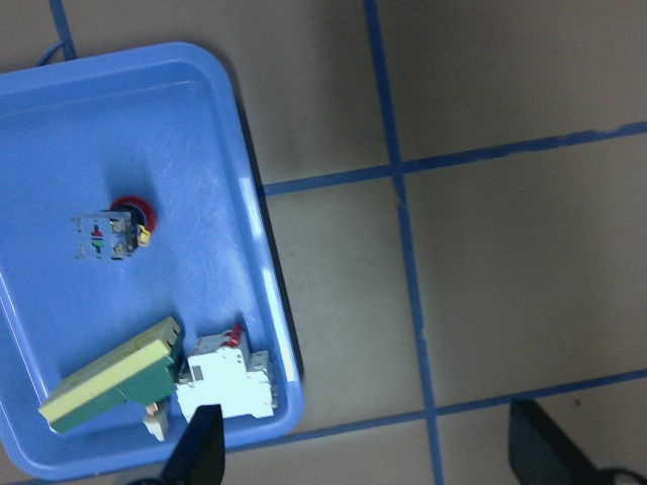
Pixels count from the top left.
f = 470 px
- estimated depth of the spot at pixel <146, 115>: 379 mm
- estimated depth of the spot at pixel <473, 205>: 416 mm
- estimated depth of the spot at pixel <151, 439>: 416 mm
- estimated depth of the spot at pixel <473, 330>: 445 mm
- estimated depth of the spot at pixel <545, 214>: 422 mm
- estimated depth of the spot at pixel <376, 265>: 424 mm
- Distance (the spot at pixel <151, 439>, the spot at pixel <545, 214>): 405 mm
